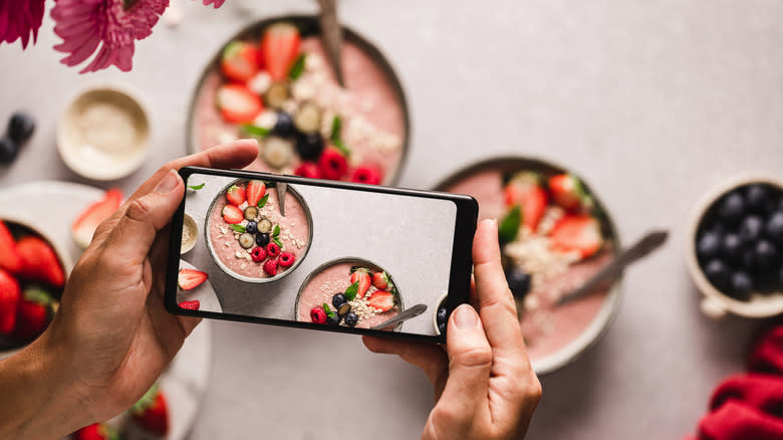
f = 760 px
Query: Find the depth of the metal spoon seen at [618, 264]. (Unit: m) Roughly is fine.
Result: 0.52 m.
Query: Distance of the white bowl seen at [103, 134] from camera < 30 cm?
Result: No.
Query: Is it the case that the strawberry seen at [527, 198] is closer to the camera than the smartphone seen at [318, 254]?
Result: No.
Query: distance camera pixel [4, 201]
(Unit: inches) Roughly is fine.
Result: 21 in.
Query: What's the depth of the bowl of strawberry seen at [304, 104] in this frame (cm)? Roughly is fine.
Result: 54 cm.
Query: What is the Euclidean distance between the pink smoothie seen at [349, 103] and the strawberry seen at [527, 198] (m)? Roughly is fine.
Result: 0.15 m.
